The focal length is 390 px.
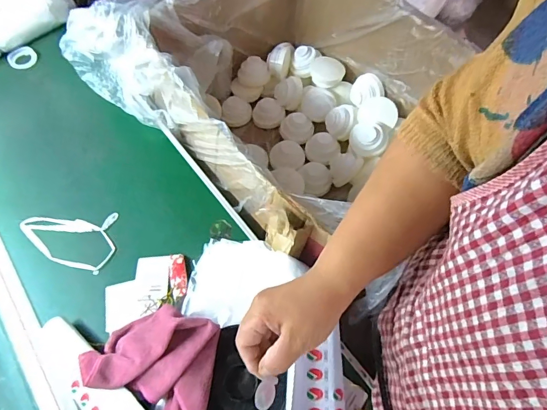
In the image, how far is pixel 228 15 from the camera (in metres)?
0.874

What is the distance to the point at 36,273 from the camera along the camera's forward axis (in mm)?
601

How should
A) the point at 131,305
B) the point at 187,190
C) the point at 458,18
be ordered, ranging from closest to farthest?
the point at 131,305 → the point at 187,190 → the point at 458,18

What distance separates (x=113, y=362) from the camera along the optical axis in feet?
1.637

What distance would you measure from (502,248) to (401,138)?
17.0 centimetres

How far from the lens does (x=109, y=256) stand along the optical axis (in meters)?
0.614

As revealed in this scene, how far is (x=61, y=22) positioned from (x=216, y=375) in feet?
2.770

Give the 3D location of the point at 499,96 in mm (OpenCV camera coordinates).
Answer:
(152, -72, 263)

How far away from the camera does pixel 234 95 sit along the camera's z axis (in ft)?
3.434

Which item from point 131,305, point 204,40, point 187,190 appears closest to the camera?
point 131,305

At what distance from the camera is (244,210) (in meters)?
0.662

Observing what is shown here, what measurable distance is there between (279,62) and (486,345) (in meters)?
0.915

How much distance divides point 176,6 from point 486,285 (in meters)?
0.790

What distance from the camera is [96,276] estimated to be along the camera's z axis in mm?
600

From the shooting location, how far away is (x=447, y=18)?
1920mm

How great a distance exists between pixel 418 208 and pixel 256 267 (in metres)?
0.299

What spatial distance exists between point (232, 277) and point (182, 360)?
139 mm

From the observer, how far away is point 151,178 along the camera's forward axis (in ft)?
2.298

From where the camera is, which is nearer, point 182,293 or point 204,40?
point 182,293

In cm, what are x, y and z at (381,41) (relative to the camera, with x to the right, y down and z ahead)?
(23.5, -35.8, 85.3)

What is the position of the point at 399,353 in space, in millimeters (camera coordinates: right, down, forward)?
(114, 135, 355)

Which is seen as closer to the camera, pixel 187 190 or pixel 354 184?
pixel 187 190

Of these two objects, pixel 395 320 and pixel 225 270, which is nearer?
pixel 395 320
